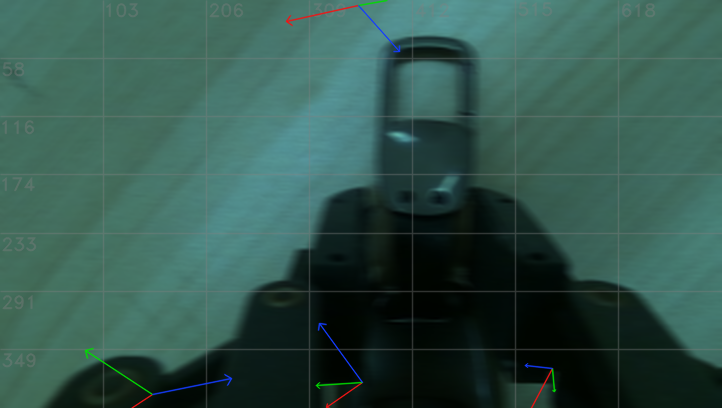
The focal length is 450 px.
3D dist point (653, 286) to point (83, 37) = 15.8 cm.
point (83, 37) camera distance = 11.6 cm.
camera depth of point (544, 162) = 10.7 cm.
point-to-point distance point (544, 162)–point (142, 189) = 10.4 cm.
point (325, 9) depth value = 10.8 cm.
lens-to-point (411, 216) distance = 8.4 cm.
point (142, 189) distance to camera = 12.0 cm.
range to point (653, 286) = 10.7 cm.
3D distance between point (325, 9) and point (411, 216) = 5.8 cm.
